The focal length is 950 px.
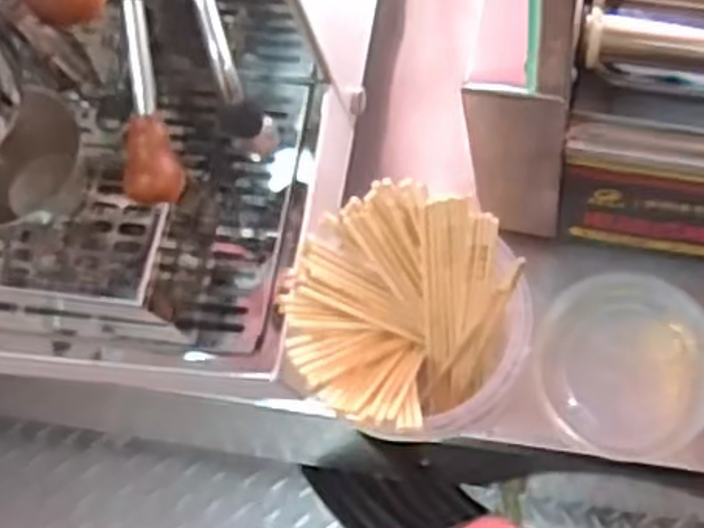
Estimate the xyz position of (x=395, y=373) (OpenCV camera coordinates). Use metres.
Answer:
(0.025, 0.059, 0.523)

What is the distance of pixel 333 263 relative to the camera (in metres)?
0.508

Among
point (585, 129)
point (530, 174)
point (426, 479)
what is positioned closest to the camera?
point (585, 129)

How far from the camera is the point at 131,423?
1.462m

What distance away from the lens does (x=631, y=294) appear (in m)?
0.608

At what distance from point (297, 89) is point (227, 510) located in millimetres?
933

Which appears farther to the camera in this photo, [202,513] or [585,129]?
[202,513]

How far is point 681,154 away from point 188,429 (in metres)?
1.063

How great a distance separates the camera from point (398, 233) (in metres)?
0.511

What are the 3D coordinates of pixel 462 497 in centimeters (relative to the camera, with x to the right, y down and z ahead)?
(15.6, 32.0, 132.3)

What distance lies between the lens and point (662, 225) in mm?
565

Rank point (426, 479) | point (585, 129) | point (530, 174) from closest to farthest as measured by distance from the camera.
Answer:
point (585, 129) → point (530, 174) → point (426, 479)

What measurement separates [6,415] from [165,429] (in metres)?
0.233

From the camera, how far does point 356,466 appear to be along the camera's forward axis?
1.339 meters

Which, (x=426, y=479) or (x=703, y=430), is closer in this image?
(x=703, y=430)

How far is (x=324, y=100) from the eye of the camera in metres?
0.569

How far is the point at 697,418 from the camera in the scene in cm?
59.0

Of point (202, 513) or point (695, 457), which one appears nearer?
point (695, 457)

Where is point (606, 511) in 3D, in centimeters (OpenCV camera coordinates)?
(35.2, 34.0, 129.2)

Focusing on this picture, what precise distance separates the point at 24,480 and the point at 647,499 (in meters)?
0.879

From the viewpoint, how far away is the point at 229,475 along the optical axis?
1.399 metres

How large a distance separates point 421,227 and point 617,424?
0.205m

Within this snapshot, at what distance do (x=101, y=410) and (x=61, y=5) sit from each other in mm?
1219
